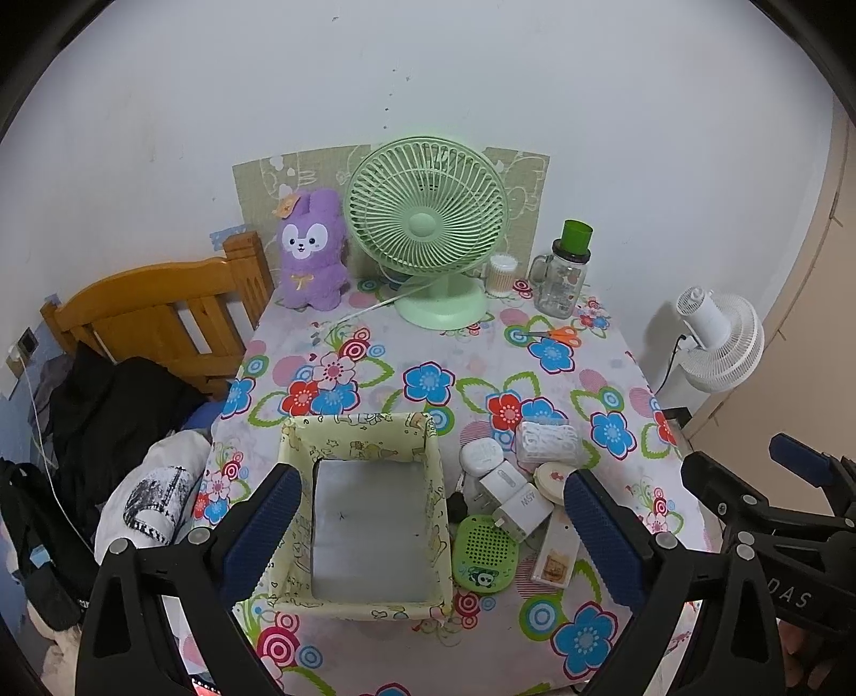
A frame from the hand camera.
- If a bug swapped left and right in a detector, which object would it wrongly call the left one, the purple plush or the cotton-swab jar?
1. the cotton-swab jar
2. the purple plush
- 1
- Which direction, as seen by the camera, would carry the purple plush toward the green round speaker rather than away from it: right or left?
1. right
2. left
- 1
